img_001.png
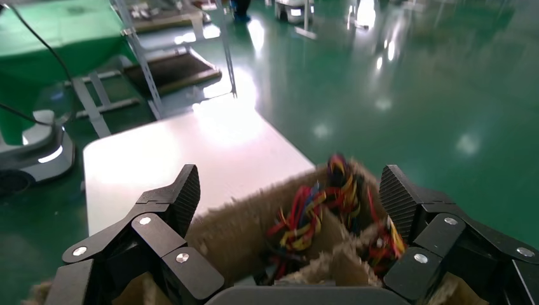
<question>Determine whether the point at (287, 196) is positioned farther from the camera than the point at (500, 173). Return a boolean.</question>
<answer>False</answer>
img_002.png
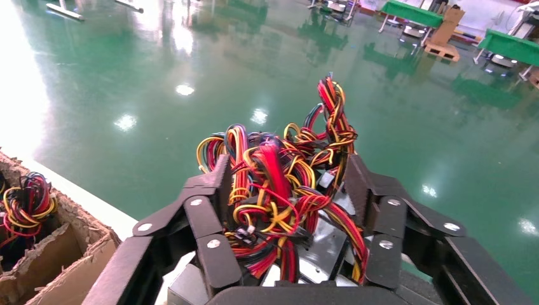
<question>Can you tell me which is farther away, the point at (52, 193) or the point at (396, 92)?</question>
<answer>point at (396, 92)</answer>
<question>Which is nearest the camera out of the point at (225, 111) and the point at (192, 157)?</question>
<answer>point at (192, 157)</answer>
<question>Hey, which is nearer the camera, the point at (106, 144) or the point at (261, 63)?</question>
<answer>point at (106, 144)</answer>
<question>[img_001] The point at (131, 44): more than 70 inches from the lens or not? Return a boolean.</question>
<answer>False</answer>
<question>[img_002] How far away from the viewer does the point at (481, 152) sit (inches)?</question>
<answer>105.3</answer>
